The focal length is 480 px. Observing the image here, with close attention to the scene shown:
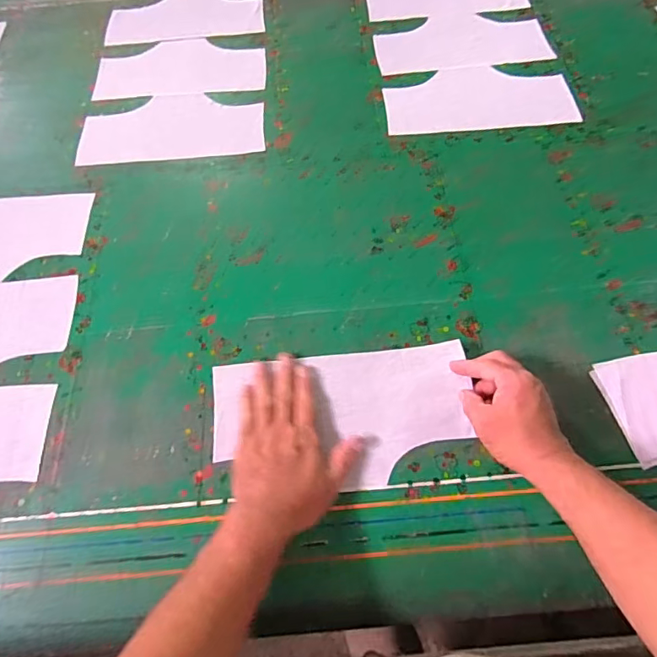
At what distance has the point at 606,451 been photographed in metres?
0.590

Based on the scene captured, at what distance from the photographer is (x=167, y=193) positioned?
72.1cm

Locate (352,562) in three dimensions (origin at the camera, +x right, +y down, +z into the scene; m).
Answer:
(0.023, 0.234, 0.528)

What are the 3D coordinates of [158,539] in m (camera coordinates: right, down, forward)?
(-0.188, 0.229, 0.559)

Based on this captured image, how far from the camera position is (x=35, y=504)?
0.560m

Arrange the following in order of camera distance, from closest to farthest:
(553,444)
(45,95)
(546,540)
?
1. (553,444)
2. (546,540)
3. (45,95)

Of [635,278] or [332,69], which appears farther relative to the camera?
[332,69]

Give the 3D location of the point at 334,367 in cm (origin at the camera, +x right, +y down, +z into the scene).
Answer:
(0.6, 4.5, 61.4)

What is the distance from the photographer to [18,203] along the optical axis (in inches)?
28.77

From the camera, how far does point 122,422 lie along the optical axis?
0.589 meters

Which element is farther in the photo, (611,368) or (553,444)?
(611,368)

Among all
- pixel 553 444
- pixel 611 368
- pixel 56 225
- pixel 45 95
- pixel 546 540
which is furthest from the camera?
pixel 45 95

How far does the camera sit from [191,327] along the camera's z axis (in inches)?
25.03

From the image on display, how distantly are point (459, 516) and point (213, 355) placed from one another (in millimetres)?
338

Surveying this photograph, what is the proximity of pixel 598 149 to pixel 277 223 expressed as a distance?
0.532 metres

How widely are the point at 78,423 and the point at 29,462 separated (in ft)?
0.219

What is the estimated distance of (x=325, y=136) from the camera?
0.764 metres

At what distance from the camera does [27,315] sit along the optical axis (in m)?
0.649

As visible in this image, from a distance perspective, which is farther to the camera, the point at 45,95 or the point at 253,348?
the point at 45,95

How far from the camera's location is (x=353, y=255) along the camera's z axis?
2.230ft

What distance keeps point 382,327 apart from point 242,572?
0.320 meters

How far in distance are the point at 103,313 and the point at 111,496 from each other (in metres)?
0.232

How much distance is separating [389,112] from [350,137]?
0.091 metres
